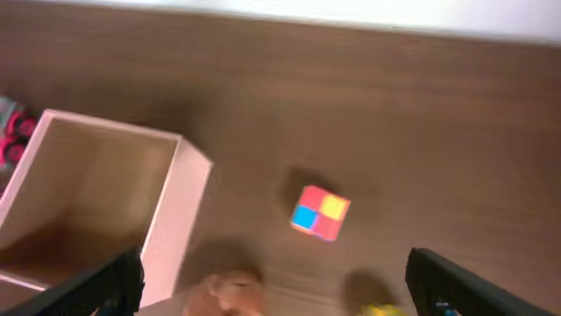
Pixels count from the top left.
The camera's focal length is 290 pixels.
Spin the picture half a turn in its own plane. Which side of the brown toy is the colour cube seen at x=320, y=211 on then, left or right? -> left
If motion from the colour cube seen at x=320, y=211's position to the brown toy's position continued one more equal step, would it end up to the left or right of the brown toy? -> left
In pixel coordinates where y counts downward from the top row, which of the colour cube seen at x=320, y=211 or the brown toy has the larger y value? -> the brown toy
